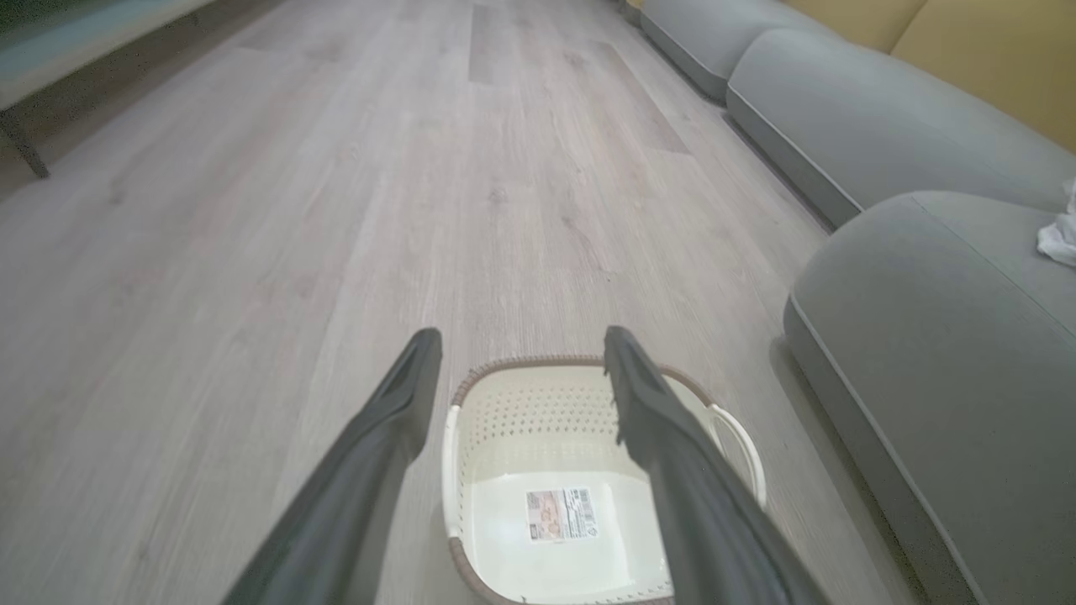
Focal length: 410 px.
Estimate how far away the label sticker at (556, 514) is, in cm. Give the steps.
Physical span: about 8.1 cm
Endpoints: (527, 517), (594, 511)
Span in pixels = sqrt((594 - 527)^2 + (517 - 511)^2) = 67 px
Depth = focal length * physical span / span in pixels = 410 * 8.1 / 67 = 49.6 cm
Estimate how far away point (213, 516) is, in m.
0.433
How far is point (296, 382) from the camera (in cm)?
55.8
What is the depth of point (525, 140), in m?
1.190
